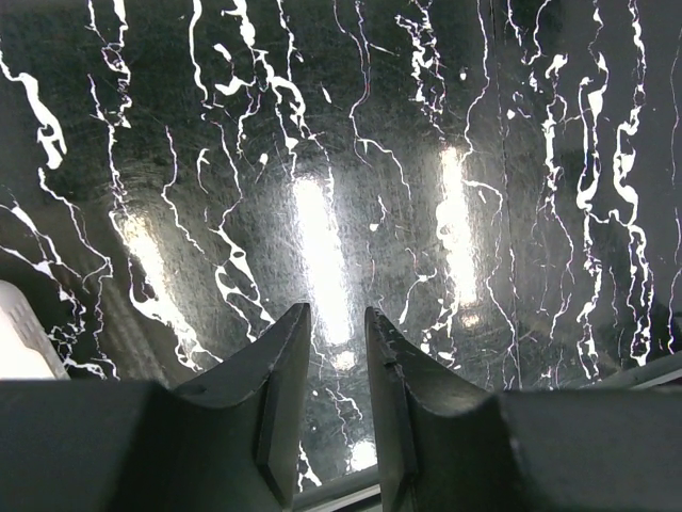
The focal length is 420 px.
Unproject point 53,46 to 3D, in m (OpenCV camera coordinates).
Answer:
(-0.162, -0.120, 0.231)

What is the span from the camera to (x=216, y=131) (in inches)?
10.30

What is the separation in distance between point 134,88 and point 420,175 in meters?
0.194

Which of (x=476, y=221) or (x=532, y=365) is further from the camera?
(x=532, y=365)

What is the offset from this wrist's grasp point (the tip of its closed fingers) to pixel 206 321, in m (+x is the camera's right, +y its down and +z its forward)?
(-0.091, 0.023, 0.134)

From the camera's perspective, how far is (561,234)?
13.67 inches

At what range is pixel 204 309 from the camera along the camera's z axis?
28.1 centimetres

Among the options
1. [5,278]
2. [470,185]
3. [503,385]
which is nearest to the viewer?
[5,278]

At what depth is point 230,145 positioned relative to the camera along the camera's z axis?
266mm

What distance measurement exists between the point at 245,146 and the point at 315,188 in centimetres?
5.3

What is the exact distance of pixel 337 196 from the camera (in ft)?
0.953

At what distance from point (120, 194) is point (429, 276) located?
22.2cm

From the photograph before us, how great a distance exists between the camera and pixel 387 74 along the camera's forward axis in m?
0.283

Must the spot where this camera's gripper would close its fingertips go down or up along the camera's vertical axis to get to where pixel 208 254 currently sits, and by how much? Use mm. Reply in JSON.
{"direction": "up", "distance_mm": 23}

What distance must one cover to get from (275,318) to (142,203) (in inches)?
4.55

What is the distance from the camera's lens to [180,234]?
0.879 ft

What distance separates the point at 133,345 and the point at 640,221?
1.399ft

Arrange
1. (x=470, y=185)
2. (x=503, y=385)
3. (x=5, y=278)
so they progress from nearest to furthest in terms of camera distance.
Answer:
(x=5, y=278) → (x=470, y=185) → (x=503, y=385)

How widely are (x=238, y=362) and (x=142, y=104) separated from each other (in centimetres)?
21.9

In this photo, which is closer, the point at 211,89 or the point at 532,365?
the point at 211,89

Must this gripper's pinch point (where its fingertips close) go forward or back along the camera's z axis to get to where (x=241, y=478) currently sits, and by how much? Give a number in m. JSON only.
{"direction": "back", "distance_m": 0.087}

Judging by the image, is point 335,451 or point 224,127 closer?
point 224,127

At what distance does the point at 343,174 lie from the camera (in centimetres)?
28.8

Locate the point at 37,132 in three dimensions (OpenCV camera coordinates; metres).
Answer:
(-0.175, -0.073, 0.236)

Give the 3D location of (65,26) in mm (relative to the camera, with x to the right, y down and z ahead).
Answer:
(-155, -131, 230)

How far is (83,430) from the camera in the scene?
3.2 cm

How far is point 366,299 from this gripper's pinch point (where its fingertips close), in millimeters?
164
